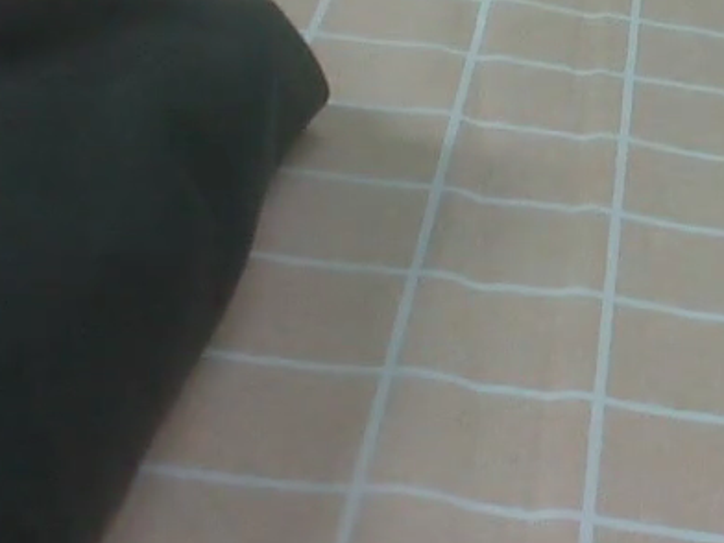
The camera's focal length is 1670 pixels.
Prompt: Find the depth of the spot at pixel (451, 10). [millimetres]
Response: Depth: 515 mm.

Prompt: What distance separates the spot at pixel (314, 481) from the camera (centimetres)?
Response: Looks like 34.1 cm.

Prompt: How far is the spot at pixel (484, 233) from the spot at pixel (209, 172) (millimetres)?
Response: My estimate is 73 mm.

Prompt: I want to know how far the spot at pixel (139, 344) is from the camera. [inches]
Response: It's roughly 12.9 in from the lens.

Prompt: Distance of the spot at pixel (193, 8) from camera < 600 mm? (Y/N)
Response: Y.

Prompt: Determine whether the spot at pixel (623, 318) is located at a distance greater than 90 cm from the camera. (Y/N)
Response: N.

